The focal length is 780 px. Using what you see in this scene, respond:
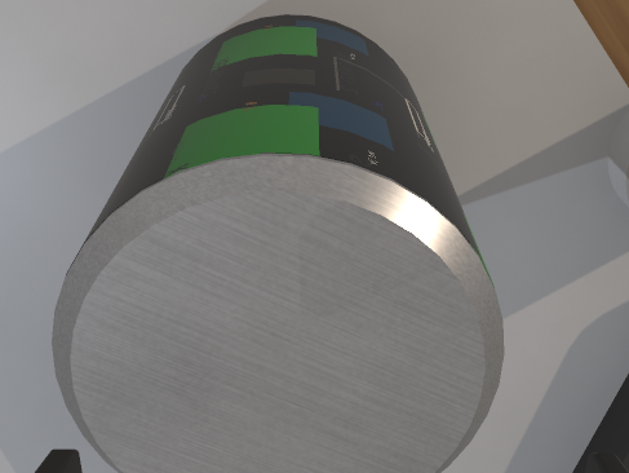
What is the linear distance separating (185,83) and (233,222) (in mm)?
71

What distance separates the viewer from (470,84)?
0.22 metres

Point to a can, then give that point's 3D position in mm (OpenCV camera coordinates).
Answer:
(282,291), at (-5, 8, 119)

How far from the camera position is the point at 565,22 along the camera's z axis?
0.21m

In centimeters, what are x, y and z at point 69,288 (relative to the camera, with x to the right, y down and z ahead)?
(-3.8, 0.8, 12.2)

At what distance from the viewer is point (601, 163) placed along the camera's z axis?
228 mm

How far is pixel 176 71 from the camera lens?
215mm

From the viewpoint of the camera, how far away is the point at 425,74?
215 mm

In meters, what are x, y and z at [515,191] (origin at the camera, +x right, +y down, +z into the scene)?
(0.060, -0.013, 0.232)

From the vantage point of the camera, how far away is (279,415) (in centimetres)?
13.0

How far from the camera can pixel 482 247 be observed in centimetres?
24.0

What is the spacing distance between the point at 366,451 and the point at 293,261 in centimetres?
3.9

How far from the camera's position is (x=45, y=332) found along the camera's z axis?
0.25 metres
